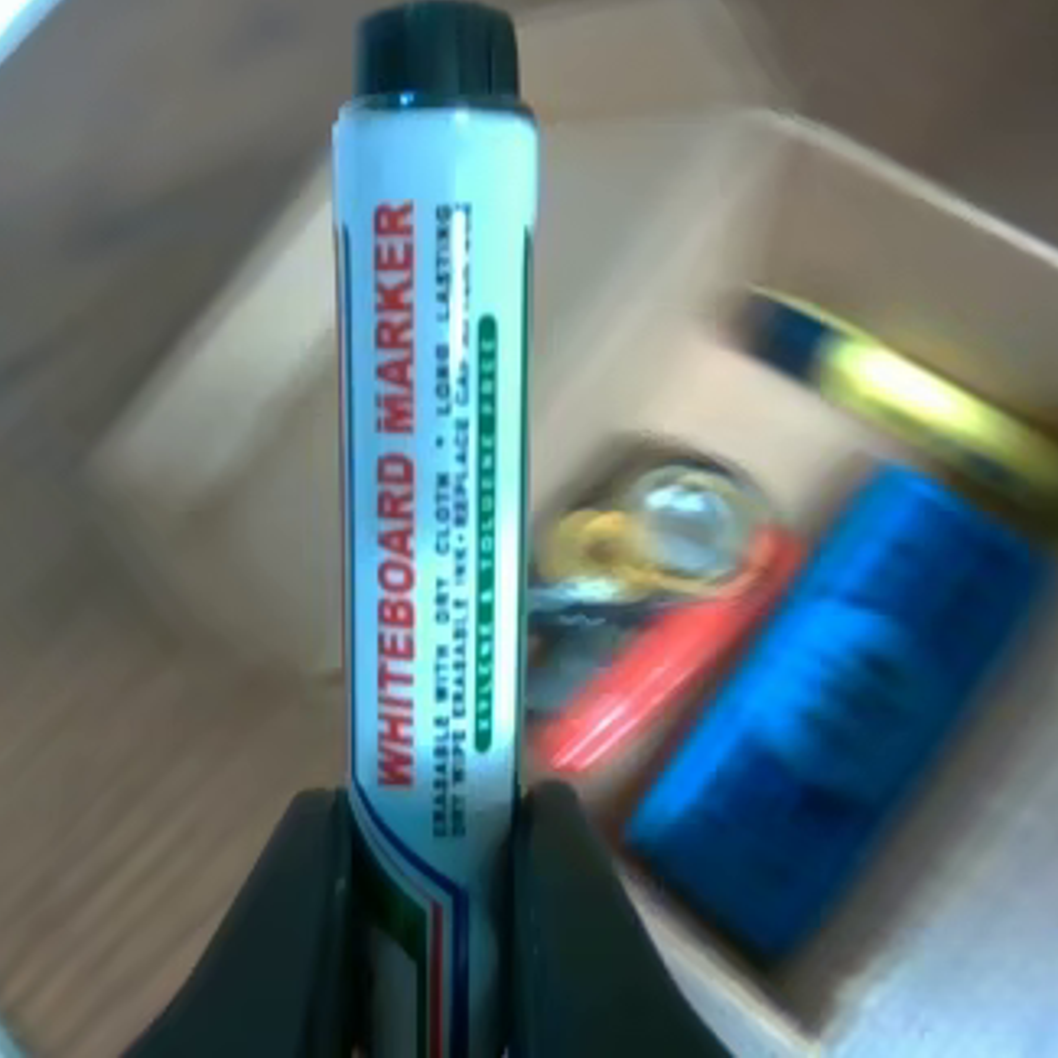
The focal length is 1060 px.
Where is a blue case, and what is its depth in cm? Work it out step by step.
Pixel: (805, 753)
Edges: (697, 909), (976, 512)
Span in pixels = sqrt((976 - 697)^2 + (909 - 512)^2) = 485 px
Physical span ≈ 14.5 cm
Depth = focal length * physical span / span in pixels = 1060 * 14.5 / 485 = 31.7 cm
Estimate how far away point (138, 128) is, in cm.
44.4
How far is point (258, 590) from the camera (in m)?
0.377
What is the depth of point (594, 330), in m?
0.285
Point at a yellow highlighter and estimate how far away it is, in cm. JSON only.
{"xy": [828, 353], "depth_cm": 34.1}
